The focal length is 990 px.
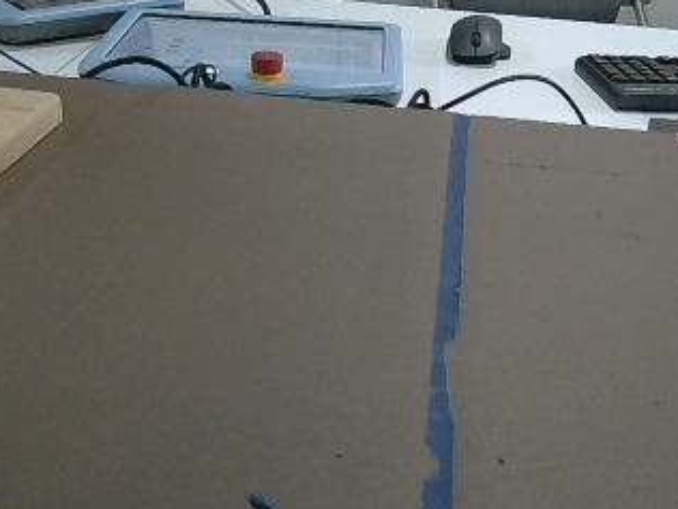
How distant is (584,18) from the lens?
2245 mm

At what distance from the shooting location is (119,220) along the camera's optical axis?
0.483 meters

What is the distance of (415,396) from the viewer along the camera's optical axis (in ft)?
1.208

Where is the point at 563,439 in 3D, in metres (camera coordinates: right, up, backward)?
(0.079, -0.065, -0.350)

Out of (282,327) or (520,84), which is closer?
(282,327)

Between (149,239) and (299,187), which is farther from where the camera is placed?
(299,187)

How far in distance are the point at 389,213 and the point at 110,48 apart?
538 mm

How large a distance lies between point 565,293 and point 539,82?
630 mm

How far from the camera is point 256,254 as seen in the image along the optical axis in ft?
1.507

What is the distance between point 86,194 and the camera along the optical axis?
0.505 metres

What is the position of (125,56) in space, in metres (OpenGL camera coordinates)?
(-0.195, 0.181, -0.918)

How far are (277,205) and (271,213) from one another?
0.038 ft

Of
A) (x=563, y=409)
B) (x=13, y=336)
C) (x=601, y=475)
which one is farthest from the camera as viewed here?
(x=13, y=336)

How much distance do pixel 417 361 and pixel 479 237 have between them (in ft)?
0.382

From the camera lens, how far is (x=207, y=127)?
59.3cm

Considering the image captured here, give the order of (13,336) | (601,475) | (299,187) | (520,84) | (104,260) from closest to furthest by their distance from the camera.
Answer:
(601,475) < (13,336) < (104,260) < (299,187) < (520,84)

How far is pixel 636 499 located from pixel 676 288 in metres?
0.152

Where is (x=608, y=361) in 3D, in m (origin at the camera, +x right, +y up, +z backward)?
(0.108, -0.043, -0.393)

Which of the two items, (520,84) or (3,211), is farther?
(520,84)

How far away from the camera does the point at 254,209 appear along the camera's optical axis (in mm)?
500

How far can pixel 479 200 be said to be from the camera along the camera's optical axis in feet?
1.718

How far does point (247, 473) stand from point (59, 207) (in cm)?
21.6

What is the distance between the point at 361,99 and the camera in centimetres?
89.7
